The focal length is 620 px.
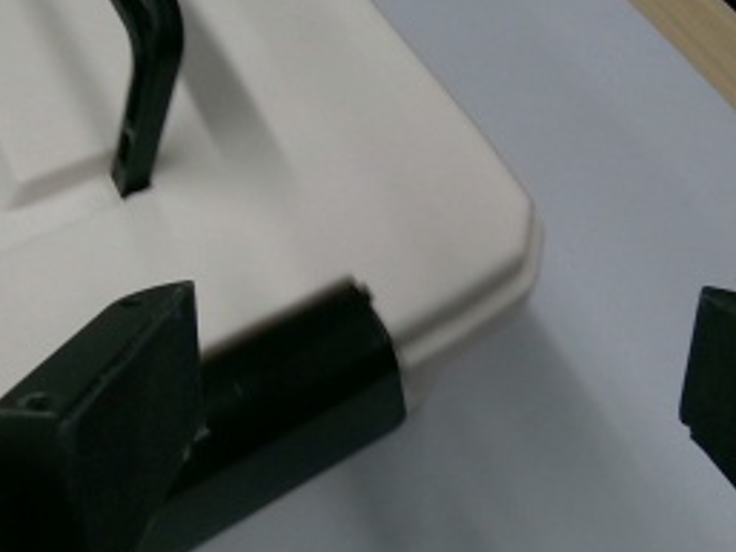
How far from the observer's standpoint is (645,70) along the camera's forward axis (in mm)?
375

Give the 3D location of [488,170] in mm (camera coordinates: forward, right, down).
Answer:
(174, 34, -30)

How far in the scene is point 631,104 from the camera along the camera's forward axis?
36.2 cm

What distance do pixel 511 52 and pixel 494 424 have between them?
226 mm

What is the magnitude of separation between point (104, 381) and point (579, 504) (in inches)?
9.63

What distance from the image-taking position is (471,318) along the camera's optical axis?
0.534 feet

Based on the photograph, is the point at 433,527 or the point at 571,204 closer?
the point at 433,527

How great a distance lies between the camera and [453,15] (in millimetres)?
386

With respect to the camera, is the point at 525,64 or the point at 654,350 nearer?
the point at 654,350

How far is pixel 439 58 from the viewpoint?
14.52 inches

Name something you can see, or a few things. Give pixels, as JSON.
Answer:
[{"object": "latch", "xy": [276, 404]}, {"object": "handle", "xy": [138, 61]}]

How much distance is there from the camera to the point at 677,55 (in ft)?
1.255

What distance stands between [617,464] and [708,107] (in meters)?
0.227

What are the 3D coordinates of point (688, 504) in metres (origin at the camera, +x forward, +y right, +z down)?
(0.266, 0.139, 0.099)

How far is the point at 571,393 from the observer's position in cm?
28.5

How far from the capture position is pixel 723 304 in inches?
3.44

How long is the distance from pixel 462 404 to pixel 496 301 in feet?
0.417

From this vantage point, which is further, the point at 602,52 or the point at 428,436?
the point at 602,52
